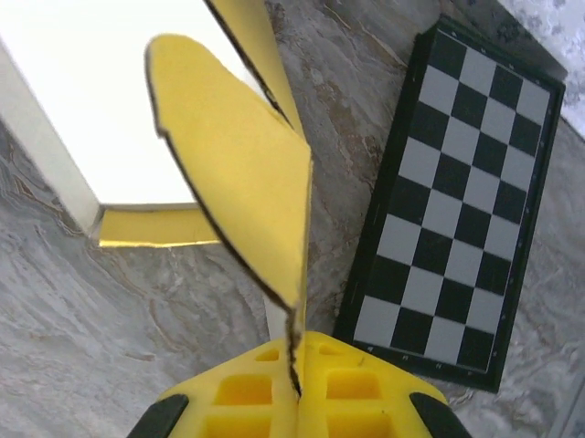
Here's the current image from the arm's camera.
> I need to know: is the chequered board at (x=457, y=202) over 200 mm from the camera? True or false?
True.
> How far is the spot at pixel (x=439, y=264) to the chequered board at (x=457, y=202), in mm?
66 mm.
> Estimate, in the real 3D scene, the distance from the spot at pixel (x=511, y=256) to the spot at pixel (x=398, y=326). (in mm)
153 mm.
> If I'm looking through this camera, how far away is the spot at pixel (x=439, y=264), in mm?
352 mm.
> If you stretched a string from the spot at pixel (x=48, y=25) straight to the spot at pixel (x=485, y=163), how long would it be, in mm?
382 mm.
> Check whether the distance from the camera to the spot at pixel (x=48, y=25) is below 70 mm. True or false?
False.
